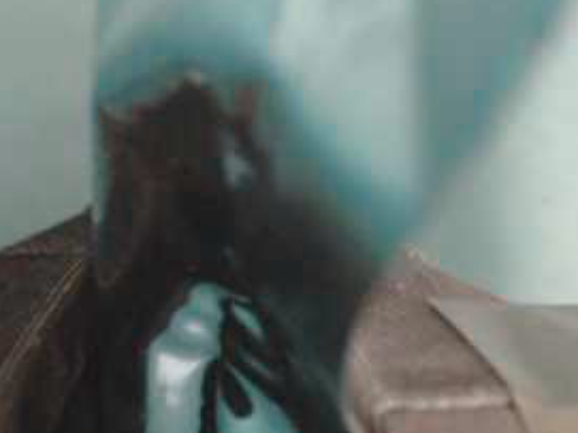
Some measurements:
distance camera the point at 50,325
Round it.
Roughly 4 in
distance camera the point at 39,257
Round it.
Roughly 4 in
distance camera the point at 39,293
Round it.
Roughly 4 in
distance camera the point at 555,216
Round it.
Roughly 6 in
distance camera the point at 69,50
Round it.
Roughly 6 in
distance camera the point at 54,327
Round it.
Roughly 4 in
